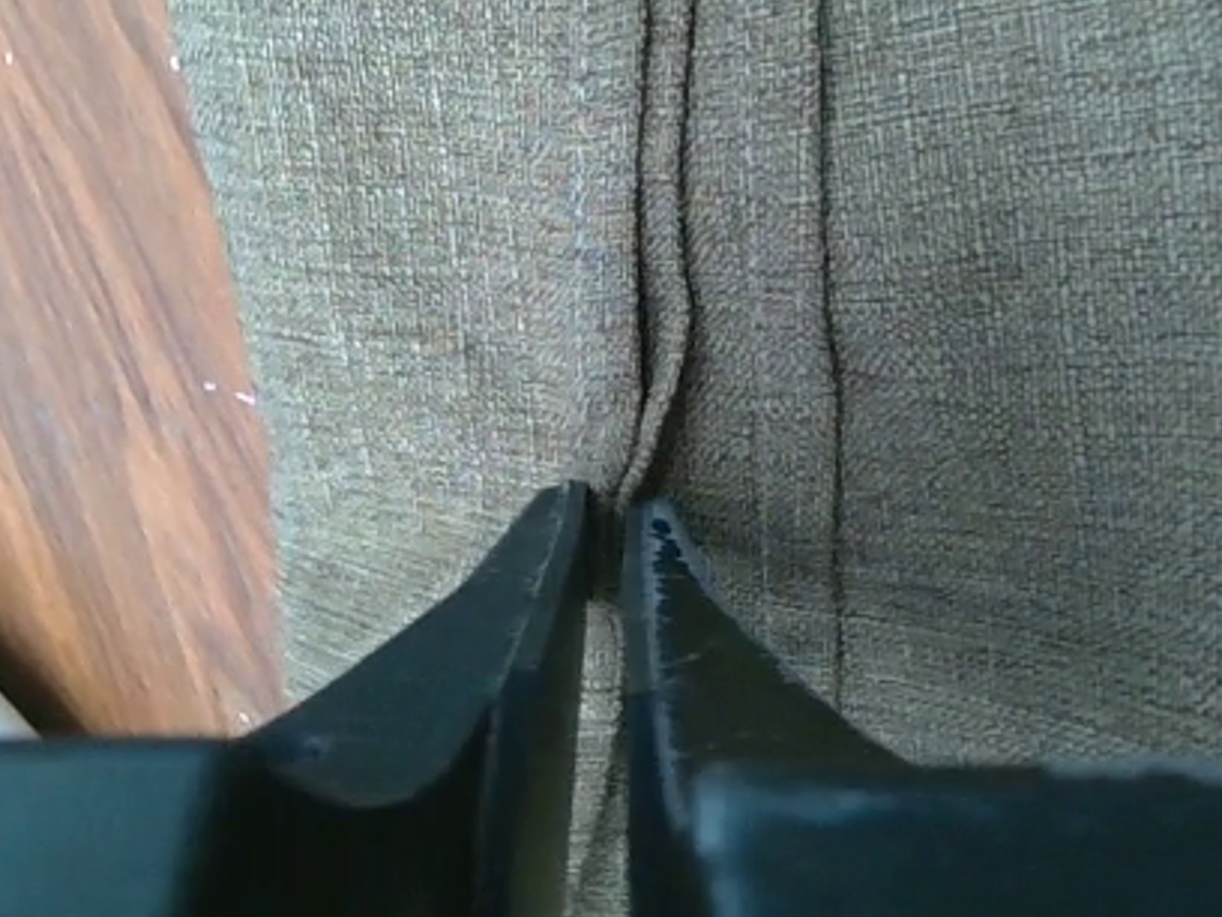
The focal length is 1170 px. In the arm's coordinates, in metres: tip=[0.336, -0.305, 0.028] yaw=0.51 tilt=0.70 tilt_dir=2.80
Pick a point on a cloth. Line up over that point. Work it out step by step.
Cloth: pixel (956, 94)
Spot straight below the gripper: (617, 512)
Gap right in the image ≈ 0.039 m
Gap up in the image ≈ 0.056 m
Image right, in the arm's axes = (cos(yaw), sin(yaw)) = (cos(0.51), sin(0.51)) = (0.873, 0.488)
Image up, in the arm's axes = (-sin(yaw), cos(yaw)) = (-0.488, 0.873)
Move = gap right × image right + gap up × image up = 0.039 × (0.873, 0.488) + 0.056 × (-0.488, 0.873) = (0.007, 0.068) m
Target = tip + move = (0.336, -0.305) + (0.007, 0.068) = (0.343, -0.237) m
Distance to move = √(0.007² + 0.068²) = 0.068 m
Lined up before moving (within 0.02 m)? 0.068 ≥ 0.02, so no
